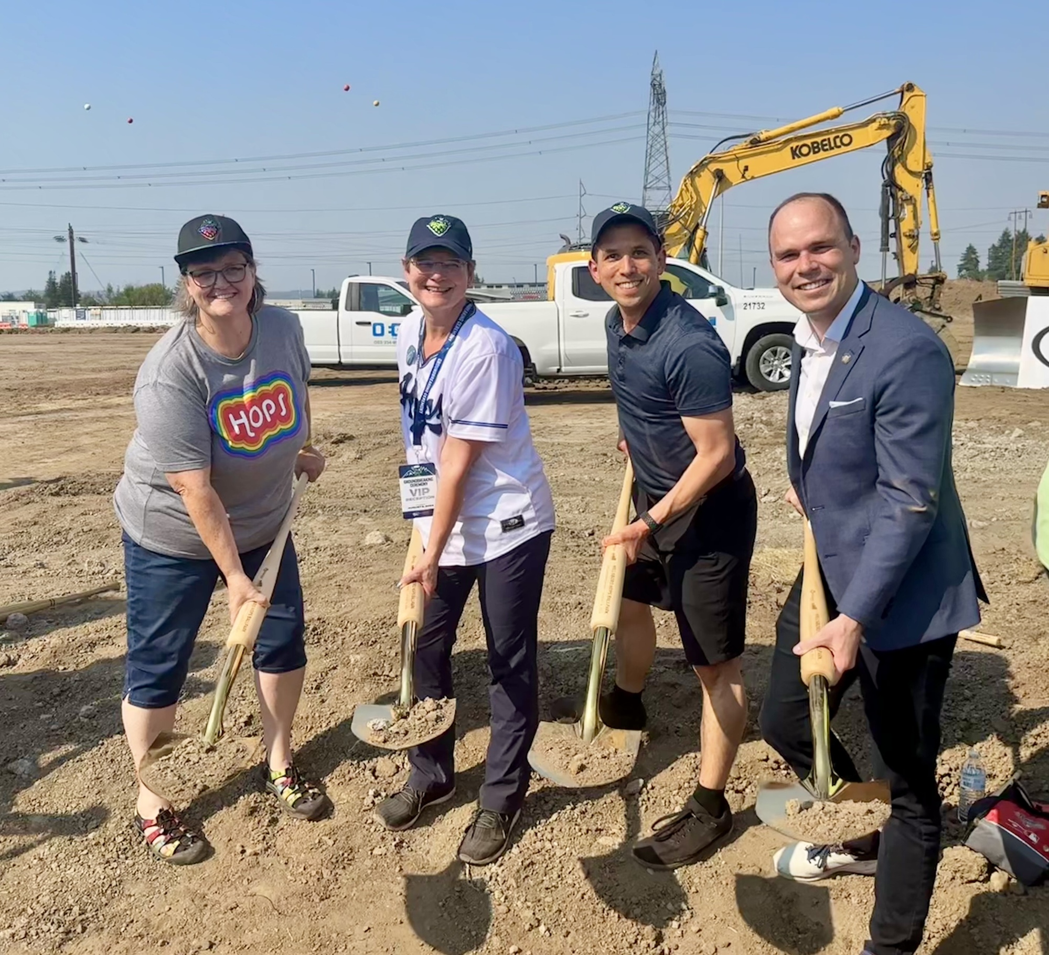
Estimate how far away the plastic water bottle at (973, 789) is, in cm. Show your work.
Edge pixels: (971, 748), (965, 822)
Physical size ≈ 25.6 cm
Apparent size = √((971 − 965)² + (822 − 748)²) = 74 px
Focal length ≈ 890 px
Depth = focal length × physical size / apparent size = 890 × 25.6 / 74 = 307.9 cm
